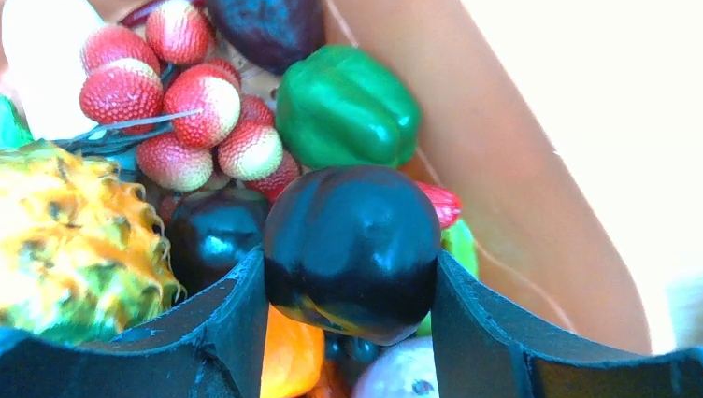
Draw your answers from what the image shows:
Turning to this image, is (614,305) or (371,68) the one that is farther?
(371,68)

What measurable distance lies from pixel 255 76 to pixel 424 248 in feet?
0.751

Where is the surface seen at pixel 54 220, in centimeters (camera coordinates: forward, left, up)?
(14.5, 10.7, -0.8)

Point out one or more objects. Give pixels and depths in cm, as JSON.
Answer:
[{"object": "spiky yellow fruit", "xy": [48, 234], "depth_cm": 14.1}, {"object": "dark round fruit", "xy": [351, 248], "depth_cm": 11.5}, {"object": "green pepper", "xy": [347, 107], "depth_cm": 22.7}]

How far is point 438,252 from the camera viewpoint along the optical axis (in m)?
0.131

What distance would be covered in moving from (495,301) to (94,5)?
312 millimetres

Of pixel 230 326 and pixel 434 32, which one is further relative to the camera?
pixel 434 32

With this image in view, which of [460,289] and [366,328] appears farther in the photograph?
[366,328]

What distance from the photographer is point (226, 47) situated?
0.965 feet

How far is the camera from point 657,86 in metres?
0.377

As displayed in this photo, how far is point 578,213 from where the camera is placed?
168 millimetres

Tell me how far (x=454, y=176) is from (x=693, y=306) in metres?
0.276

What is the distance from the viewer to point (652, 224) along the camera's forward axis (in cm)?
35.0

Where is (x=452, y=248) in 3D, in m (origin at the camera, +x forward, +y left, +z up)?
(0.247, -0.062, -0.030)

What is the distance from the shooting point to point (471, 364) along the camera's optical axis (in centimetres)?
8.1

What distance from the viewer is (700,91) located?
0.381 metres

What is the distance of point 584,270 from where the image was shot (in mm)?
180

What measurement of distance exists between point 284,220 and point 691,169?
0.411 m
